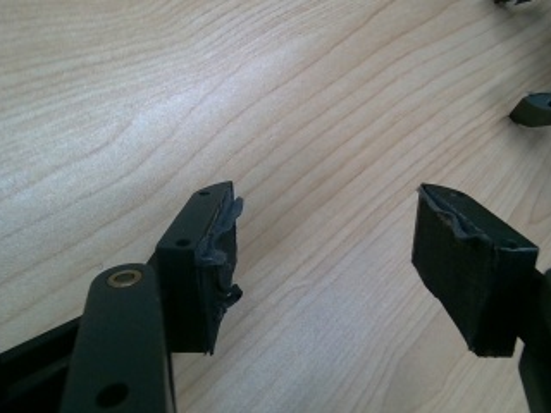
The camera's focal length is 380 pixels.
How far back from the lens is point (61, 284)?
A: 2.8cm B: 6.4cm C: 4.3cm D: 9.7cm
Answer:
D
Given 40cm, is point (405, 19) nearer the camera than that?
A: Yes B: No
Answer:
A
Which of point (522, 257) and point (99, 228) is the camera farther from?
A: point (99, 228) B: point (522, 257)
Answer:
A
Out of point (281, 162) and point (426, 86), which is closer in?
A: point (281, 162) B: point (426, 86)
Answer:
A
Distance of point (73, 124) from the lens?
A: 37.1cm B: 19.7cm C: 70.0cm D: 10.4cm
Answer:
D
